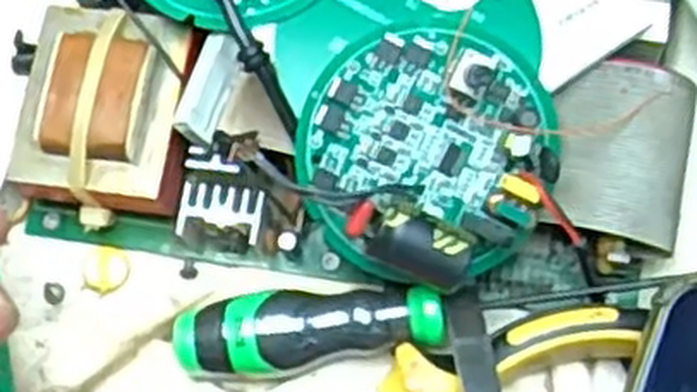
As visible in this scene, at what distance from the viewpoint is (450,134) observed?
11.95 inches

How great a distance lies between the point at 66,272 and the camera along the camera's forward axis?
342mm

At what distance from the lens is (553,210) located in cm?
30.5

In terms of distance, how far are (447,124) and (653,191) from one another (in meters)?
0.060

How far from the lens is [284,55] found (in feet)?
1.030

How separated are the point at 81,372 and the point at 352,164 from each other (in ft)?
0.334

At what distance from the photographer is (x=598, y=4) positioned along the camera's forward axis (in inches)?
12.39

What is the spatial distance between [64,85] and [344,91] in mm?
85

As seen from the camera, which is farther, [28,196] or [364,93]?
[28,196]

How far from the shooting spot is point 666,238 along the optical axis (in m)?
0.305

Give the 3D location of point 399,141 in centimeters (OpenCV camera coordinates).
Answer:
(1.4, -1.5, 30.3)

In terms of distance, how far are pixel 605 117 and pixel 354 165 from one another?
7.2cm

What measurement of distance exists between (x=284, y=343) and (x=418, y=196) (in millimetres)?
56

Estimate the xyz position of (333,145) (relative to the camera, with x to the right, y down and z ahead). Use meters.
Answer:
(-0.004, -0.014, 0.301)

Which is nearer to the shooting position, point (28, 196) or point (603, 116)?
point (603, 116)

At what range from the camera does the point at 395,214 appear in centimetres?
28.9

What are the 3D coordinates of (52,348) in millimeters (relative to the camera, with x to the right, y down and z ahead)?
(-89, 45, 325)

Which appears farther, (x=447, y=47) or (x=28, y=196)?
(x=28, y=196)

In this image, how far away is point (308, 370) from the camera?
1.048 ft

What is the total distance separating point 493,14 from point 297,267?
0.316 feet

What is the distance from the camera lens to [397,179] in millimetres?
304
